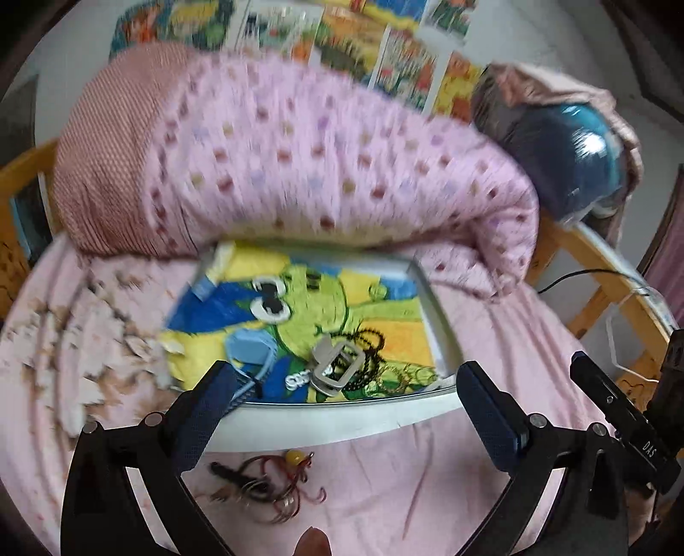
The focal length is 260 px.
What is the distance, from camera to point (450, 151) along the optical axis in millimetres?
342

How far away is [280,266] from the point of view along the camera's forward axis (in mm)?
405

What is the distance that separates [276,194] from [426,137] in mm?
257

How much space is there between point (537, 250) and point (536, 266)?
1.51 inches

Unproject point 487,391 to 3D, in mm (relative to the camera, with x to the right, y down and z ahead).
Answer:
(53, 38, 81)

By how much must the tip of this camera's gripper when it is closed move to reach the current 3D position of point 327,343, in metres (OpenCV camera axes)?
(-0.017, 0.026, 0.153)

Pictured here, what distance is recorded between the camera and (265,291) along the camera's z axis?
0.367 m

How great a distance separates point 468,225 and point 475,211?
0.104 m

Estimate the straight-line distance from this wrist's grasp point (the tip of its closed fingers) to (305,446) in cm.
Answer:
16.5

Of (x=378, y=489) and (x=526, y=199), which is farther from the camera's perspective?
(x=526, y=199)

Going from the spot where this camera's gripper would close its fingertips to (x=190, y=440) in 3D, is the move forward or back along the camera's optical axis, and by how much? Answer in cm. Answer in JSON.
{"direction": "back", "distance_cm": 6.7}

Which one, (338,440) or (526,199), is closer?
(338,440)

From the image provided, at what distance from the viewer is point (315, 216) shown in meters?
0.324

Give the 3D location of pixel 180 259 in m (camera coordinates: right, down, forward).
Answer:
(-0.261, -0.046, 0.362)

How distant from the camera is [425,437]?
0.856 ft

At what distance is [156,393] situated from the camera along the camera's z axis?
0.689 feet

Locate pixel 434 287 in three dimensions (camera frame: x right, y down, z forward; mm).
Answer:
(171, -1, 473)

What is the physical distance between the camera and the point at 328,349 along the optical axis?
0.282 metres

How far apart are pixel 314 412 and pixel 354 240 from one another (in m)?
0.243

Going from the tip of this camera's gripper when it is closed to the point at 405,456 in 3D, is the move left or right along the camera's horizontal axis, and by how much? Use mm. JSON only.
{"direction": "right", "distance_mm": 68}

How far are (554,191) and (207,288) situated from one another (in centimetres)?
65.7

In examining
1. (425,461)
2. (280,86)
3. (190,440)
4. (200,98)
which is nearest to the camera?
(190,440)

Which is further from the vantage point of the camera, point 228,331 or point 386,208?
point 386,208

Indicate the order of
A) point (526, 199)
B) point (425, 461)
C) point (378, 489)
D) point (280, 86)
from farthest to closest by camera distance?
point (526, 199) → point (280, 86) → point (425, 461) → point (378, 489)

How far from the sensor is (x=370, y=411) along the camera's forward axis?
0.277 metres

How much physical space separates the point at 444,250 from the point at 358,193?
0.232m

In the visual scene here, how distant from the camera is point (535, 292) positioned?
1.644ft
